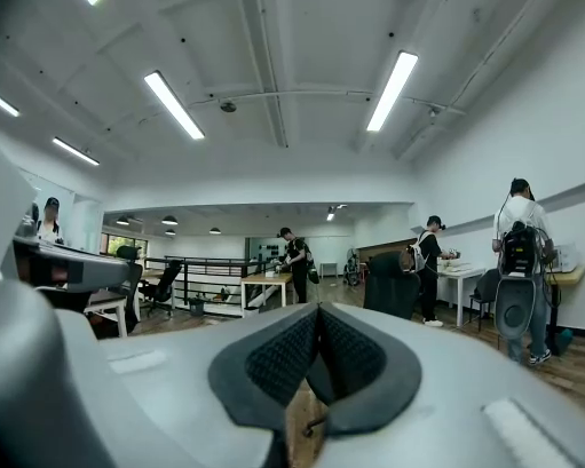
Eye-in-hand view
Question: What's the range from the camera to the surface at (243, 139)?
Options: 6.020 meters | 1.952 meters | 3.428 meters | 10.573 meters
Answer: 3.428 meters

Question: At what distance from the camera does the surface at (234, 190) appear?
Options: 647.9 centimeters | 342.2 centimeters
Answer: 342.2 centimeters

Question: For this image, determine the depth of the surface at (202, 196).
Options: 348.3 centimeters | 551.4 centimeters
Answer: 348.3 centimeters

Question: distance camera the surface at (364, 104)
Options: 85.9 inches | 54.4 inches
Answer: 85.9 inches

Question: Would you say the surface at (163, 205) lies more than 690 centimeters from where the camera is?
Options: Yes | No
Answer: No

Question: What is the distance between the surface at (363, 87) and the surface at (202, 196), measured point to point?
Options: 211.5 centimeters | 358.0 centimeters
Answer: 358.0 centimeters

